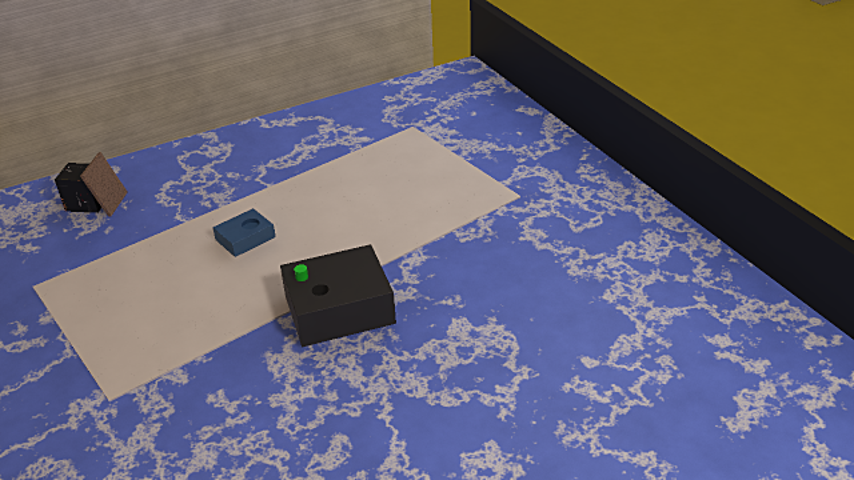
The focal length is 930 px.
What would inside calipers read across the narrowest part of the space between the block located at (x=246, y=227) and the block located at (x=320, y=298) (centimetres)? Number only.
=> 11
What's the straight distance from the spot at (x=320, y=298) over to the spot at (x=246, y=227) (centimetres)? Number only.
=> 23
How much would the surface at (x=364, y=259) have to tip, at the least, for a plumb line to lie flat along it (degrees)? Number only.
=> 90
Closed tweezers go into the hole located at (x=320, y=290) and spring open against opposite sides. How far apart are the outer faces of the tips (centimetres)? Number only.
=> 2
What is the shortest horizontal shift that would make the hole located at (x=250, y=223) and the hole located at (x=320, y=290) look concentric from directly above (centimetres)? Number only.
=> 21
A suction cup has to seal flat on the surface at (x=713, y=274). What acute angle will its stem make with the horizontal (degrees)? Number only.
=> 90
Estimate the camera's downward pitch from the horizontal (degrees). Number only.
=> 37
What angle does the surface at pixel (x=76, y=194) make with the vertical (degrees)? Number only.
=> 0
